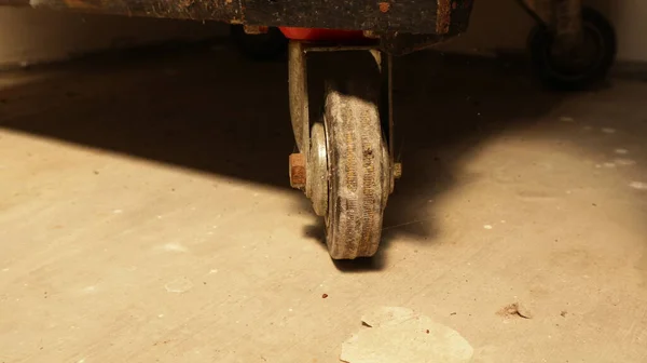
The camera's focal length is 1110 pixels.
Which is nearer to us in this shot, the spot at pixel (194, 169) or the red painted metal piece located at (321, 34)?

the red painted metal piece located at (321, 34)

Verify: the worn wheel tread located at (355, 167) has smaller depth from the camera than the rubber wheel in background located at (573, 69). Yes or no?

yes

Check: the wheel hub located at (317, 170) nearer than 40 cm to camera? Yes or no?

no

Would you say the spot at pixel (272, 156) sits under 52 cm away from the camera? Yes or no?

no

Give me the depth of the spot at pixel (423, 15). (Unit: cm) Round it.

around 79 cm

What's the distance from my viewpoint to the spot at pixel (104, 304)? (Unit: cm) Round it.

around 82 cm

